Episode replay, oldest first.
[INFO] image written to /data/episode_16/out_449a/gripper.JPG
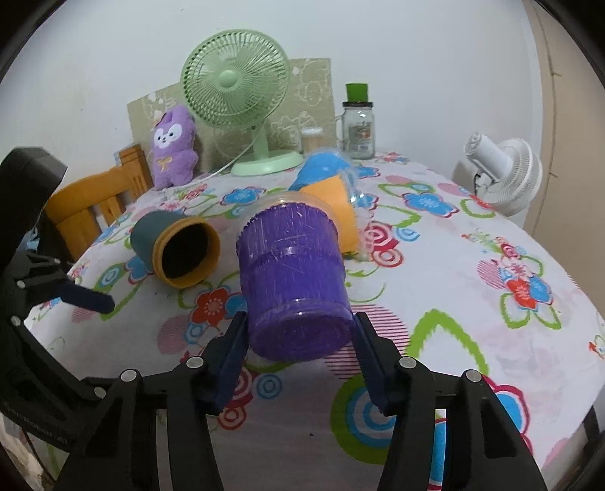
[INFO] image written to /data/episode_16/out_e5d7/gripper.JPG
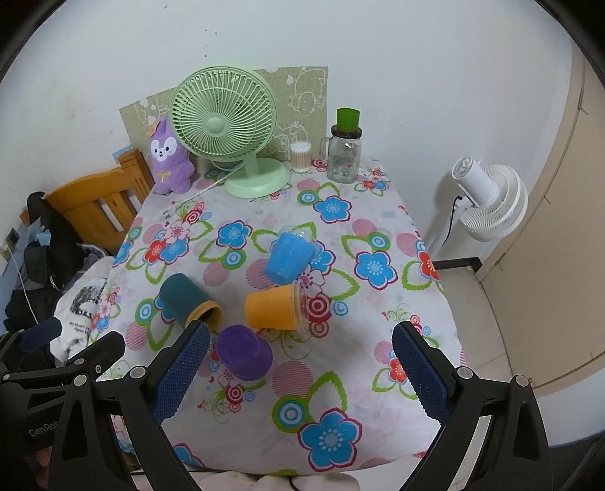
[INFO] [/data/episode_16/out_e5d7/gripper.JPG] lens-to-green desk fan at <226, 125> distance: 14.1 inches
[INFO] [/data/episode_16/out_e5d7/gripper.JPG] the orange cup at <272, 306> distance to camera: 12.2 inches
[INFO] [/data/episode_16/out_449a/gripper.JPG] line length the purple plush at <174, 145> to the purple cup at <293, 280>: 22.1 inches
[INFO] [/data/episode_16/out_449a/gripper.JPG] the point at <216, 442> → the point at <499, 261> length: 11.0 inches
